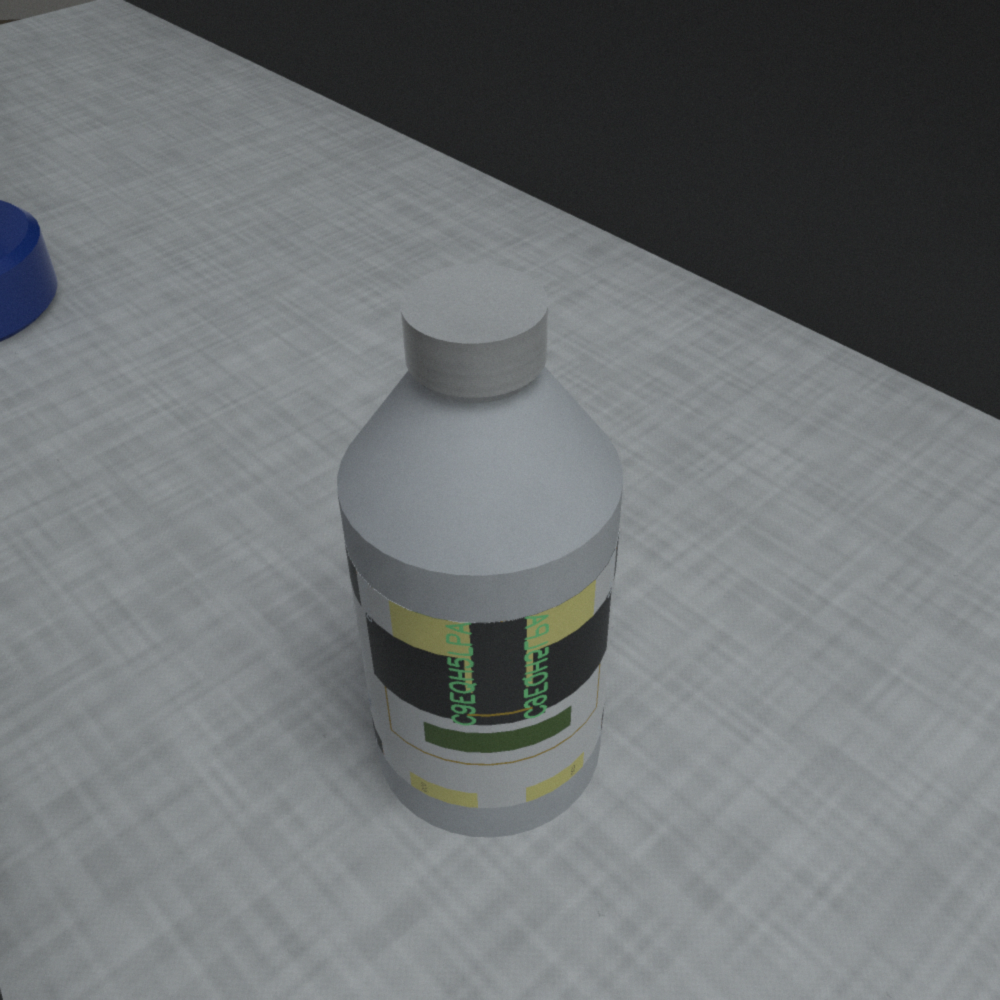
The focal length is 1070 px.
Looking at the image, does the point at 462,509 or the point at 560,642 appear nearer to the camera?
the point at 462,509

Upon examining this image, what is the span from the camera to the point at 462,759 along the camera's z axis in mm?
269

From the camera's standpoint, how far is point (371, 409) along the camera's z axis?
1.432ft

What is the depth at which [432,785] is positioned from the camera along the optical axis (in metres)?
0.282

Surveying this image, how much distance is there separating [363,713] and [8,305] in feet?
0.886

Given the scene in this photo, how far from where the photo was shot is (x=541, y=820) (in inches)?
11.59

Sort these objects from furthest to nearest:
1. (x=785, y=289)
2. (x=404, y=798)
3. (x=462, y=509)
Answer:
(x=785, y=289) > (x=404, y=798) > (x=462, y=509)

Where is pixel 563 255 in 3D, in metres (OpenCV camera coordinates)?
(0.031, -0.120, 0.526)

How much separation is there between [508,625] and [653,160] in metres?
0.329

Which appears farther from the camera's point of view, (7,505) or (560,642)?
(7,505)

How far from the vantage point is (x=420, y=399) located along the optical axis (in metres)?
0.223

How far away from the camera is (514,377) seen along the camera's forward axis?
21.4 cm

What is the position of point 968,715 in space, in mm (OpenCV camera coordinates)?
(141, 65, 321)

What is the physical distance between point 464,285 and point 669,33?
29.3 cm

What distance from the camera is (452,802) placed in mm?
284

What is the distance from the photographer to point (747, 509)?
0.389 meters

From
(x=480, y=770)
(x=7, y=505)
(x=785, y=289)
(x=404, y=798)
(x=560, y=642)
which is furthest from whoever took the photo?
(x=785, y=289)

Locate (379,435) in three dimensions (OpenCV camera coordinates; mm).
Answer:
(-26, -14, 232)

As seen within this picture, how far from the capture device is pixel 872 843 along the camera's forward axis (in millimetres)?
291

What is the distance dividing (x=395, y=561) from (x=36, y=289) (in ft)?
1.088

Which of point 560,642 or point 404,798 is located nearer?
point 560,642

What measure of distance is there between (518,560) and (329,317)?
292 millimetres

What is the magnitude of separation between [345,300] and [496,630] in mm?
298
